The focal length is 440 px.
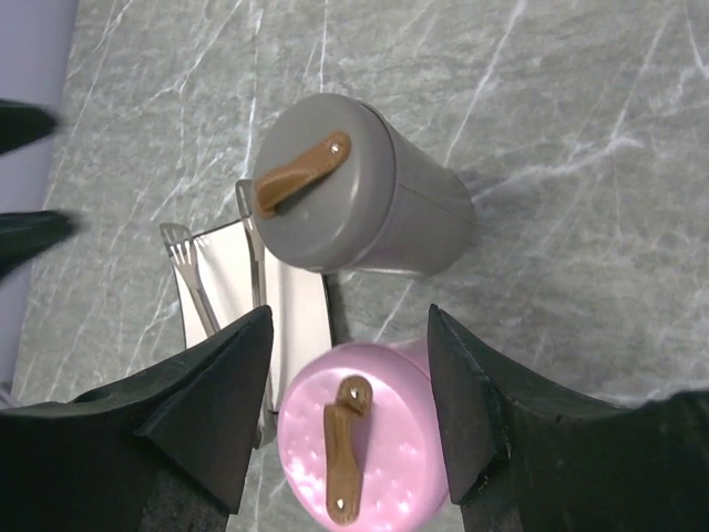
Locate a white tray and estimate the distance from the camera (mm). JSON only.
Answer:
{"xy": [299, 310], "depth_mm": 449}

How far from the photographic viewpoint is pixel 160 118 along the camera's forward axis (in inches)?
23.84

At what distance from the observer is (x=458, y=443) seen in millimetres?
101

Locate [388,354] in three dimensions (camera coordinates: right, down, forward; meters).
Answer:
(0.014, 0.051, 0.248)

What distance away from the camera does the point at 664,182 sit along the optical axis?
0.312 metres

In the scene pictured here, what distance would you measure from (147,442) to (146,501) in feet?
0.037

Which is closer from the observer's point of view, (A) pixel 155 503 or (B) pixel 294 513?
(A) pixel 155 503

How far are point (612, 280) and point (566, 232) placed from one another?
0.049 m

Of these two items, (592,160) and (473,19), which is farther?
(473,19)

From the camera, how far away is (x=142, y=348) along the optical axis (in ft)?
1.943

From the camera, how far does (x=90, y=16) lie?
71.9cm

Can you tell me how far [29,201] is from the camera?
0.753 meters

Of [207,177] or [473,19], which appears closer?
[473,19]

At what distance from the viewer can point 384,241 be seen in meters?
0.261

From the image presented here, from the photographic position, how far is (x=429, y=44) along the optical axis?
1.347 feet

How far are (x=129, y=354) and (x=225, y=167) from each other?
300 mm

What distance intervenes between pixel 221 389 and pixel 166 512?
0.091ft

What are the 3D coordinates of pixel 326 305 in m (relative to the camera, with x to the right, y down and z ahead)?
(-0.036, 0.041, 0.428)
